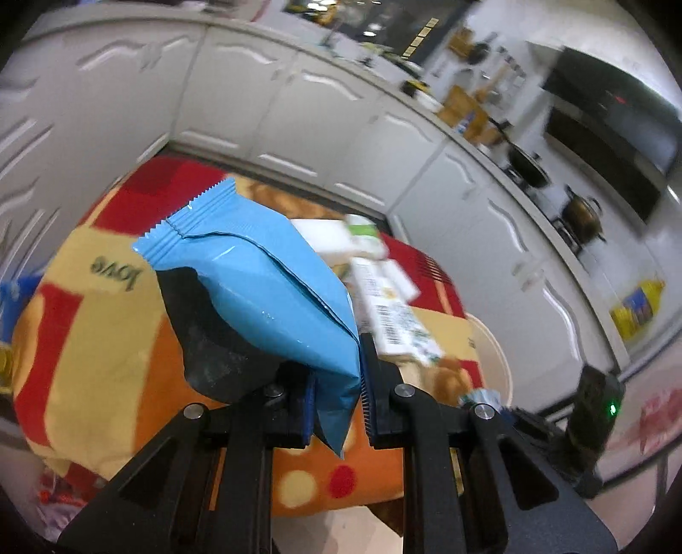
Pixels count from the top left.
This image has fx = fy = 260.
<question>Compare the depth of pixel 391,273 and pixel 149,372; which is closer to the camera? Reply in plain English.</question>
<answer>pixel 149,372</answer>
<question>Depth estimate for pixel 290,158, please. Reply in plain English.</question>
<answer>Roughly 128.1 cm from the viewpoint.</answer>
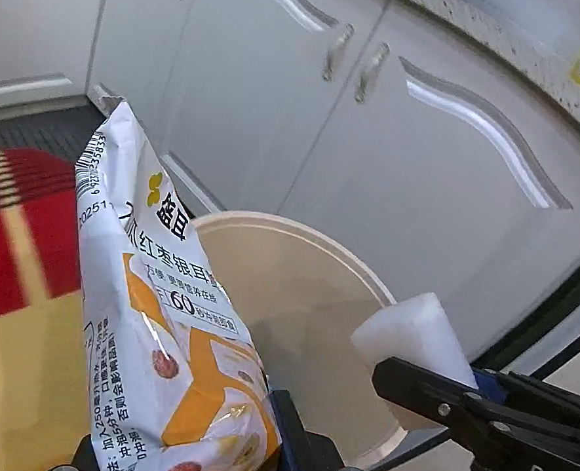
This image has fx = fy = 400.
<question>Compare the depth of pixel 41,200 and pixel 194,105; which is closer to the camera? Reply in plain English.</question>
<answer>pixel 41,200</answer>
<question>Depth estimate for pixel 311,143, please. Reply in plain English.</question>
<answer>Roughly 70.7 cm from the viewpoint.</answer>
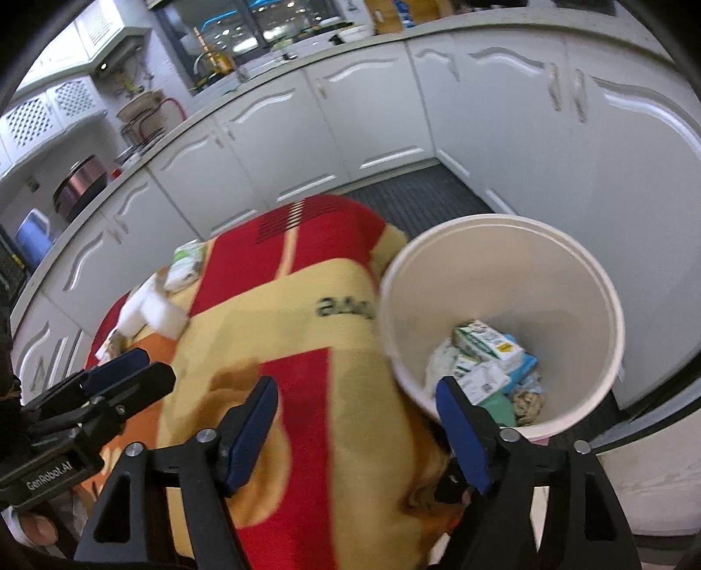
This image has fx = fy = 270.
<question>Compare the depth of pixel 375,129 and pixel 321,80; which is closer to the camera? Reply in plain English.</question>
<answer>pixel 321,80</answer>
<question>Depth estimate for pixel 342,251, please. Reply in plain English.</question>
<answer>Roughly 23.5 cm from the viewpoint.</answer>
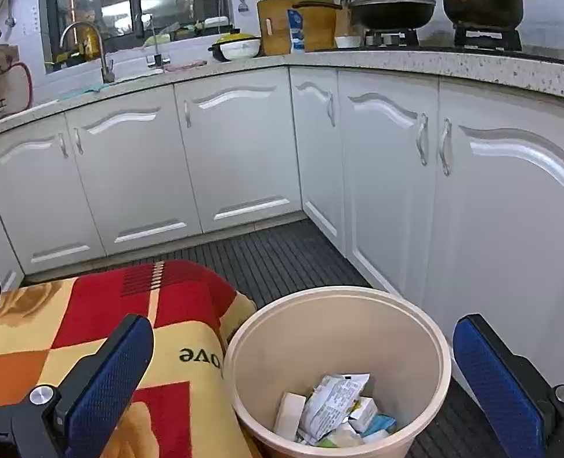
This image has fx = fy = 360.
<question>Compare the depth of pixel 408,295 and pixel 153,253; which is closer to the camera? Reply in plain English.</question>
<answer>pixel 408,295</answer>
<question>Depth estimate for pixel 420,269, please. Reply in plain English.</question>
<answer>Roughly 80.3 cm from the viewpoint.</answer>
